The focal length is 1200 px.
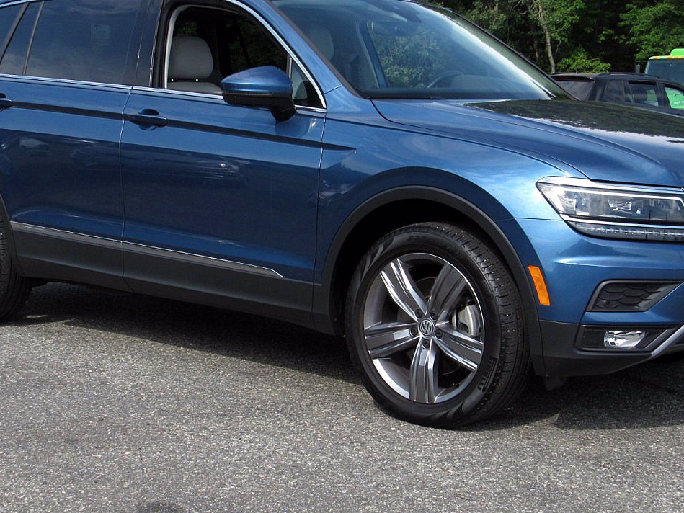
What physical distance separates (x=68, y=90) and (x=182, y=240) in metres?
1.11

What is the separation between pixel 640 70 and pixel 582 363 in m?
27.6

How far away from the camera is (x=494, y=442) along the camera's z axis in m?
4.62

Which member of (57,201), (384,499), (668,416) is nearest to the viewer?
(384,499)

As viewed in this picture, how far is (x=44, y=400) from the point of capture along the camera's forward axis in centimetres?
511

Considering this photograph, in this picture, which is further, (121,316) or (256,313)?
(121,316)

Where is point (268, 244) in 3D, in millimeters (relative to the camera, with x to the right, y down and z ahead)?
(-317, -51, 5171)

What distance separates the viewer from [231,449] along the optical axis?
447 centimetres

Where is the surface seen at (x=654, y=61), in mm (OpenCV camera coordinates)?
(6971, -4355, 27067)

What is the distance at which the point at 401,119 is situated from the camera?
16.0 feet

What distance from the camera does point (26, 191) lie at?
240 inches

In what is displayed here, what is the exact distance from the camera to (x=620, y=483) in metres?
4.16

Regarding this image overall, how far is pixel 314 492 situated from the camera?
4.00 metres

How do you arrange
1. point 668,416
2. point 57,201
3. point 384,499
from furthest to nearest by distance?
point 57,201 > point 668,416 > point 384,499

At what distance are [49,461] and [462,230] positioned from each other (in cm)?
178

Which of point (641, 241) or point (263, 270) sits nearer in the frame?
point (641, 241)

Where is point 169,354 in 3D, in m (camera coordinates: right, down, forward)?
(-0.87, 0.49, 6.00)

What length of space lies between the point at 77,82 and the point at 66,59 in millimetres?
225

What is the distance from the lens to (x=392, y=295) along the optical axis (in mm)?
4821

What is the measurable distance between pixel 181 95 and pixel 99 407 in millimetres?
1496

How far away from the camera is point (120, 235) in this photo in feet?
18.7

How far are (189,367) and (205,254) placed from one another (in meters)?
0.67
